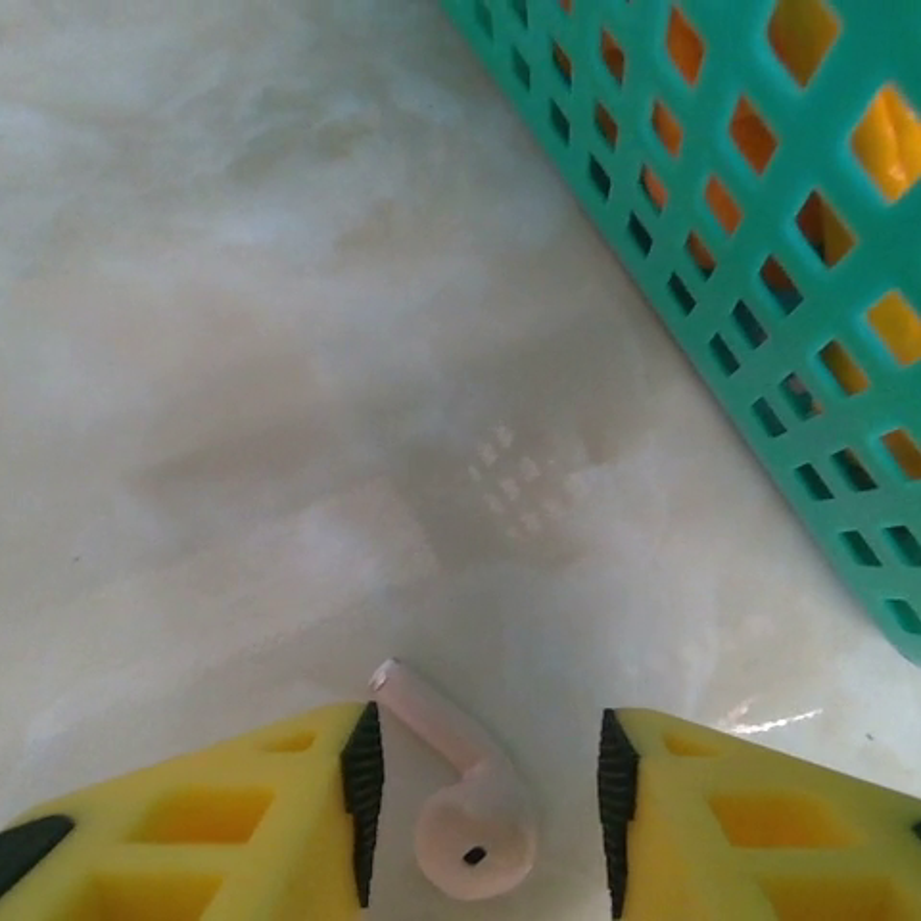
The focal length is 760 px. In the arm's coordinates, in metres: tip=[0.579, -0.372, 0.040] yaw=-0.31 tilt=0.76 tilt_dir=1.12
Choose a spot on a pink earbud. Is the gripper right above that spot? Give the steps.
Pink earbud: at (474, 833)
Where the gripper would land: (478, 736)
Offset right in the picture ≈ -0.001 m
Offset up in the picture ≈ -0.012 m
Picture right, in the arm's axes = (cos(yaw), sin(yaw)) = (cos(-0.31), sin(-0.31)) = (0.952, -0.305)
Picture up, in the arm's axes = (-sin(yaw), cos(yaw)) = (0.305, 0.952)
Move = offset right × picture right + offset up × picture up = -0.001 × (0.952, -0.305) + (-0.012) × (0.305, 0.952) = (-0.005, -0.011) m
New position = tip + move = (0.579, -0.372) + (-0.005, -0.011) = (0.574, -0.383) m
Length of the move = √((-0.005)² + (-0.011)²) = 0.012 m
Lined up (within 0.02 m)? 0.012 < 0.02, so yes
